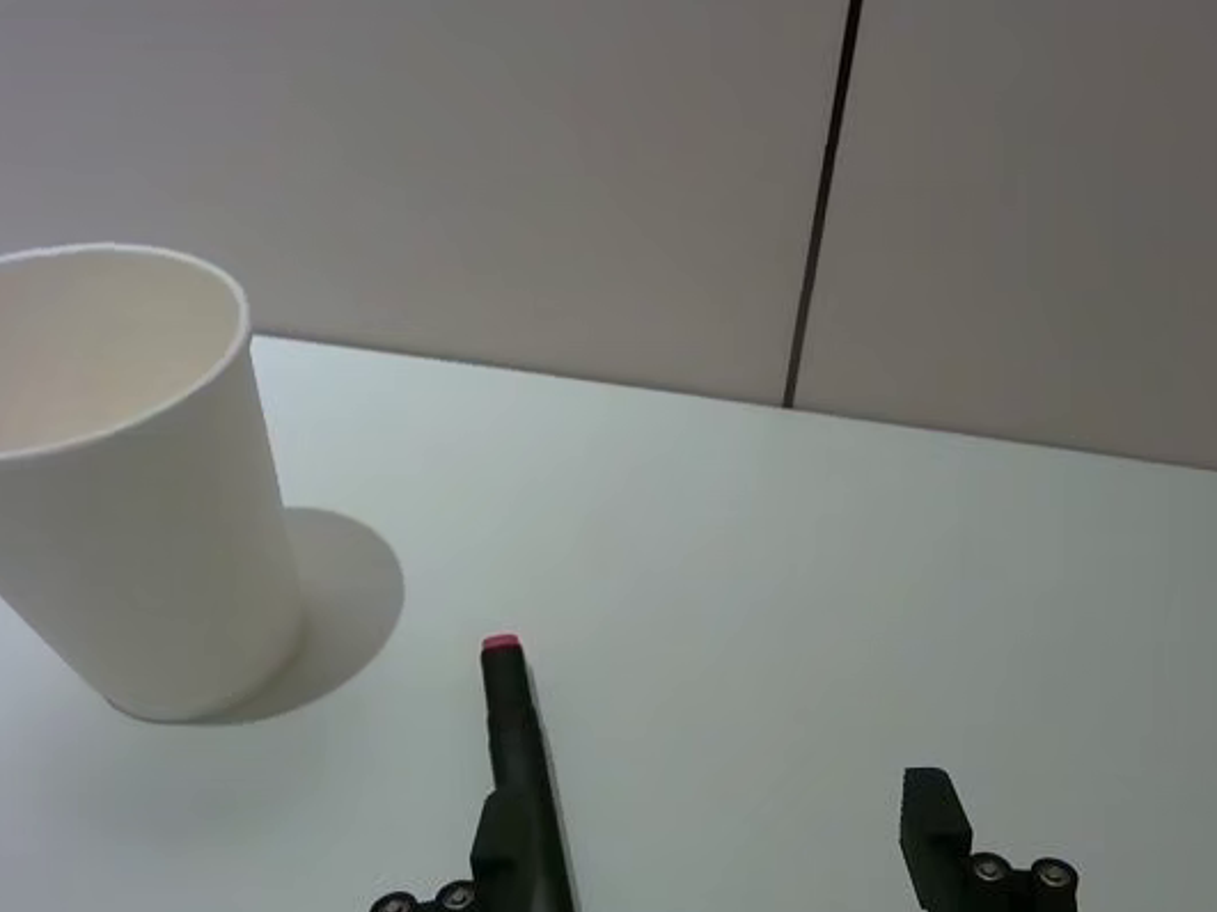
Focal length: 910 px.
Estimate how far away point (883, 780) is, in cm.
26.3
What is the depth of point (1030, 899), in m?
0.140
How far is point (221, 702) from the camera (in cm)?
26.2
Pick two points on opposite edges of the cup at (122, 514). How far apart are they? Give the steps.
Real span ~ 13.1 cm
Edges: (73, 245), (160, 721)
Span in the image = sqrt((160 - 73)**2 + (721 - 245)**2) = 484 px
